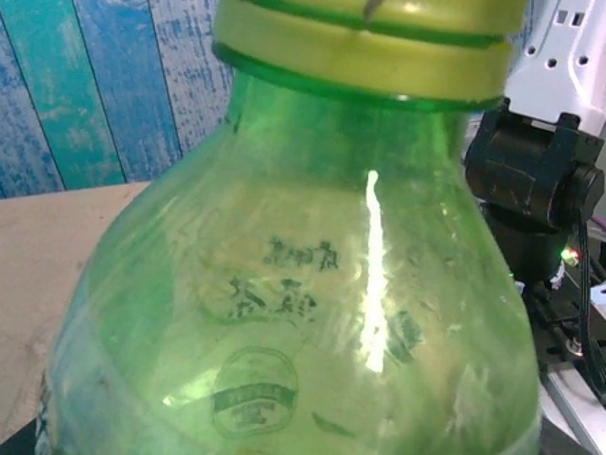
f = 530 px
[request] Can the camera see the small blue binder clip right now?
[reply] No
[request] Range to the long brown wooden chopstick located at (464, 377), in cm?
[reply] Not in frame
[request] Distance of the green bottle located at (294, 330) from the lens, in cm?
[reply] 6.1 cm
